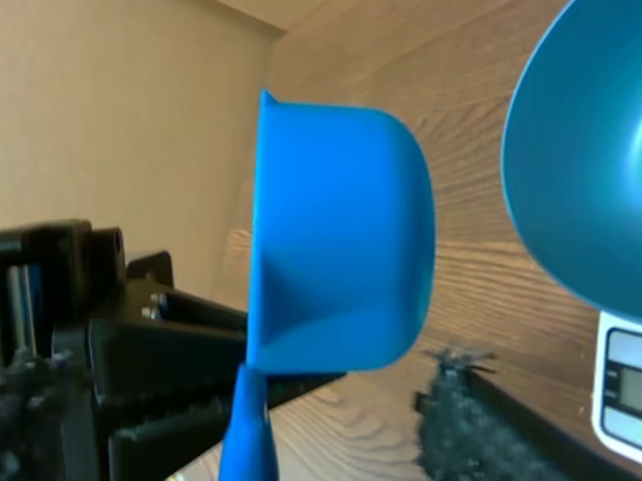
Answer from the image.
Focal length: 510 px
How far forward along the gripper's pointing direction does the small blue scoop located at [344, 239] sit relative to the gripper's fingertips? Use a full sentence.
The approach-axis offset between the TCP and the small blue scoop located at [344, 239] is 3.5 cm.
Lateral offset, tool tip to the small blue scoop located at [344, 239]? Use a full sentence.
The TCP must translate sideways to align with the small blue scoop located at [344, 239], by 2.2 cm right.
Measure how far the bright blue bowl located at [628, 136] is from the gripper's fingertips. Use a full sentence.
The separation between the fingertips and the bright blue bowl located at [628, 136] measures 26.6 cm.
